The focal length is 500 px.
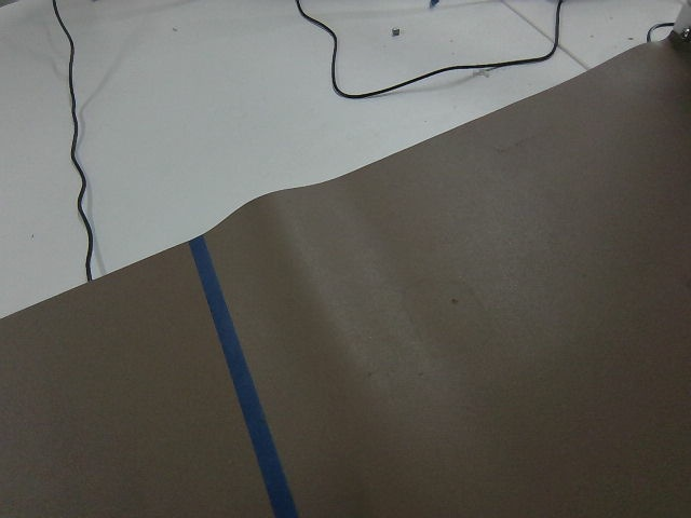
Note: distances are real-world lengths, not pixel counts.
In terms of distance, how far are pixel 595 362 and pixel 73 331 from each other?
0.944 ft

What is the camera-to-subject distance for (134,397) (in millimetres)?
269

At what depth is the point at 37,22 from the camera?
72.3 centimetres

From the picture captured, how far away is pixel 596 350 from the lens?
24.9 cm

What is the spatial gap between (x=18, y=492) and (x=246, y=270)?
16.1cm

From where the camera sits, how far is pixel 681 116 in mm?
323

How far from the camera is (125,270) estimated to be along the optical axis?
317 millimetres

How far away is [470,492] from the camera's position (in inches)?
8.73

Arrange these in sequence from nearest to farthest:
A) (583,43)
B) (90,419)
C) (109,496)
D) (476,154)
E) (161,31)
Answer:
(109,496) < (90,419) < (476,154) < (583,43) < (161,31)

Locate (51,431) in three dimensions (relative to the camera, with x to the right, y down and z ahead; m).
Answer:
(-0.156, 0.090, 0.265)

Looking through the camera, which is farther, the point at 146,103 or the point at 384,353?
the point at 146,103

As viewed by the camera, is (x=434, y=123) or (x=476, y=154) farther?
(x=434, y=123)

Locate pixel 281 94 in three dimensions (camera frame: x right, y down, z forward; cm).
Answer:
(-7.2, -18.6, 55.8)

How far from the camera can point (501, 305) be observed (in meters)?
0.269

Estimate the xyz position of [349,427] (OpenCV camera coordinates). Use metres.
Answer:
(0.002, 0.081, 0.244)

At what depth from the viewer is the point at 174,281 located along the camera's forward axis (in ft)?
1.006

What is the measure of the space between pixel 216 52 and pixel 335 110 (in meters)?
0.198

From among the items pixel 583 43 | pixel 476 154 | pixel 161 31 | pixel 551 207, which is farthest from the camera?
pixel 161 31

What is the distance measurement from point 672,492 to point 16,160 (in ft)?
2.122

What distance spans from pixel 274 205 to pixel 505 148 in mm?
155

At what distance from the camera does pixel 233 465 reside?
242 mm

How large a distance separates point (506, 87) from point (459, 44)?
90 millimetres

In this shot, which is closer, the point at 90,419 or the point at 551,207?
the point at 90,419
